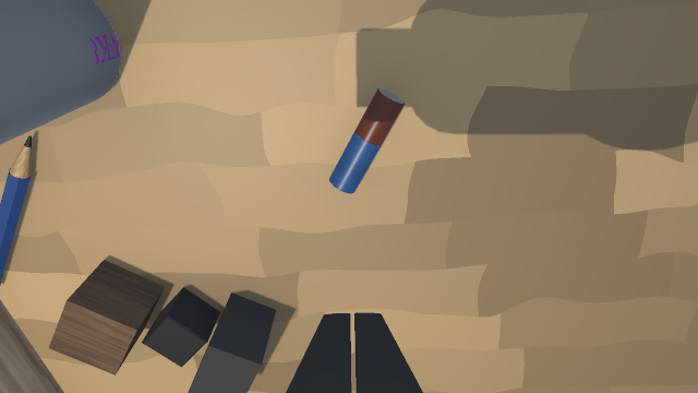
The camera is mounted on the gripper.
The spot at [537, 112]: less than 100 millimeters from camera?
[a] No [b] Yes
[a] No
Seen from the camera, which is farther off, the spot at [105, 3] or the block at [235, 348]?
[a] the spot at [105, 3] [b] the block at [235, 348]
[b] the block at [235, 348]
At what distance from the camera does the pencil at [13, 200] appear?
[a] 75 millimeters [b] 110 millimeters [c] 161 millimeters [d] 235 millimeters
[d] 235 millimeters
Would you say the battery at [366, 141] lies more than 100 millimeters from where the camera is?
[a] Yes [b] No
[a] Yes
